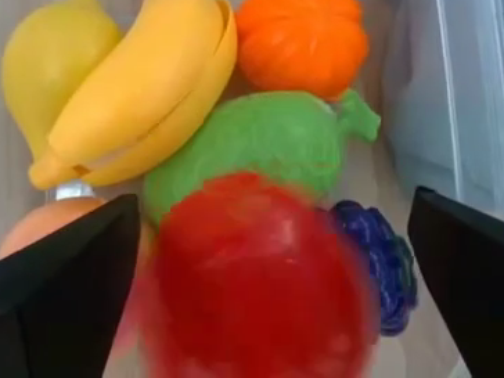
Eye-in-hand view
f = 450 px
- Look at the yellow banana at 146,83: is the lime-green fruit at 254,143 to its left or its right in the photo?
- Right
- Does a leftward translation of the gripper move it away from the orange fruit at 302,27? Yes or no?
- Yes
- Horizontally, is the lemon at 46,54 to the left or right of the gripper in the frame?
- Left
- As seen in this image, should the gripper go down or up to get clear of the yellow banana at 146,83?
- Down
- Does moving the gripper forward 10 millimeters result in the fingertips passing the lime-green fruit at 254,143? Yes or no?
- No
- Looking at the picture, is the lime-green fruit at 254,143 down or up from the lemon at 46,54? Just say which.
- Down
